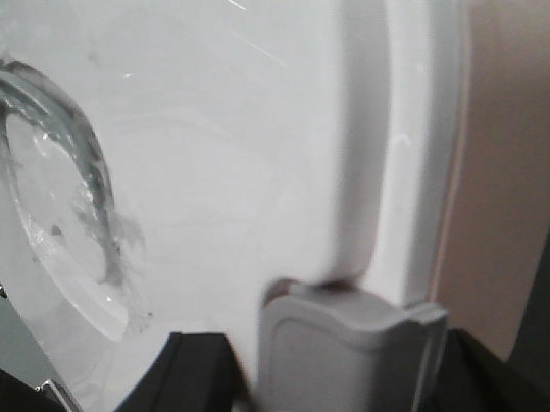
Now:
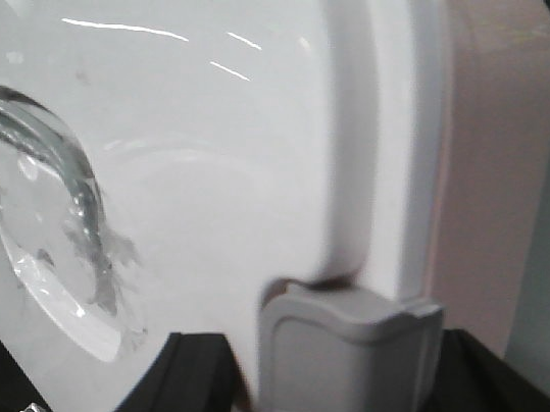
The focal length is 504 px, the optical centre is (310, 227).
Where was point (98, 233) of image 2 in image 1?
[106, 216]
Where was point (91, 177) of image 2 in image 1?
[100, 161]
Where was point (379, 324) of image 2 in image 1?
[380, 329]
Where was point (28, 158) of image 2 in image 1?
[42, 136]
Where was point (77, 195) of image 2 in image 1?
[86, 177]
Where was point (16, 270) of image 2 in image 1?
[32, 244]
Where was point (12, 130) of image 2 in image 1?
[27, 106]
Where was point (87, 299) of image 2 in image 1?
[96, 278]
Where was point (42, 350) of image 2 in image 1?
[54, 326]
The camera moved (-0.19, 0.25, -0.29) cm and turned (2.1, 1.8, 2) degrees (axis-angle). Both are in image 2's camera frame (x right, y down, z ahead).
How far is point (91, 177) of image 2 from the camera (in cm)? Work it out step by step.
In image 1: (100, 161)
Lens distortion: small
With the camera's turn undone = (100, 161) rotated by (-2.1, -1.8, -2) degrees = (80, 187)
Shift in x = 80 - 91 = -11 px
Pixels from centre = 80 - 310 = -230 px
Depth = (focal length × move right - pixels from centre × move ahead) / shift = (504 × (-0.19) - (-230) × (-0.29)) / (-11) = (-95.76 - 66.7) / (-11) = -162.46 / (-11) = 14.8 cm
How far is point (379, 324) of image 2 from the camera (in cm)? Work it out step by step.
In image 1: (380, 329)
Lens distortion: small
With the camera's turn undone = (380, 329) rotated by (-2.1, -1.8, -2) degrees = (368, 346)
Shift in y = 346 - 324 = 22 px
Pixels from centre = 346 - 227 = 119 px
Depth = (focal length × move down - pixels from centre × move ahead) / shift = (504 × 0.25 - 119 × (-0.29)) / 22 = (126 - (-34.51)) / 22 = 160.51 / 22 = 7.3 cm
